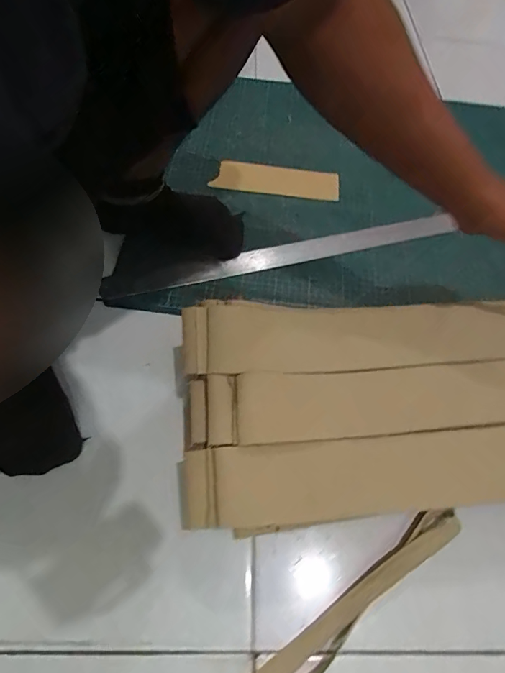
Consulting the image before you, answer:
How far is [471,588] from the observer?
417 millimetres

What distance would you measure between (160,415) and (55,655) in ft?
0.81

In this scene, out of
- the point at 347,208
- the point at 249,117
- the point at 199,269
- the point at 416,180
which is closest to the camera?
the point at 416,180

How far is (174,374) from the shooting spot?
1.702ft

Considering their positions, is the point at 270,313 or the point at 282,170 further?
the point at 282,170

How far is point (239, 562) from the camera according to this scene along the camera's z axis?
1.402ft

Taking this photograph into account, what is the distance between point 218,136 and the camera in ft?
2.43

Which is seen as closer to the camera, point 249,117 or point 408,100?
point 408,100

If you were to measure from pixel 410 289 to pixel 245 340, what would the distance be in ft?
1.06

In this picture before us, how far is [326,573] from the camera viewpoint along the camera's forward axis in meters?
0.42

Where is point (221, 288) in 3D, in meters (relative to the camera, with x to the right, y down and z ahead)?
(-0.046, -0.070, 0.589)

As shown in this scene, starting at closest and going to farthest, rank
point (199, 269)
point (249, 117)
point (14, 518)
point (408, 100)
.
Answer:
point (408, 100)
point (14, 518)
point (199, 269)
point (249, 117)

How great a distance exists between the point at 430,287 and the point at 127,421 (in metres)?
0.48

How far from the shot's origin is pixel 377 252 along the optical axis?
25.15 inches

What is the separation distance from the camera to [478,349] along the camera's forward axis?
444 mm

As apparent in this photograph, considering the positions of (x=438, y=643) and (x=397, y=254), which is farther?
(x=397, y=254)

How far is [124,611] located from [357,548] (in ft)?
0.80

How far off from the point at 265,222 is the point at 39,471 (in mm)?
477

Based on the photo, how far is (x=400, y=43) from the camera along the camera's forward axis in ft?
1.09

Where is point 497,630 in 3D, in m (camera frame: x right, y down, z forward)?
(0.247, 0.296, 0.403)

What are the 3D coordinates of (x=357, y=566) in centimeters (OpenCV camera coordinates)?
(10.9, 24.1, 41.8)

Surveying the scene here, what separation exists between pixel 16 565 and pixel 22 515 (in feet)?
0.16

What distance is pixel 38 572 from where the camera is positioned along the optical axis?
0.41 metres
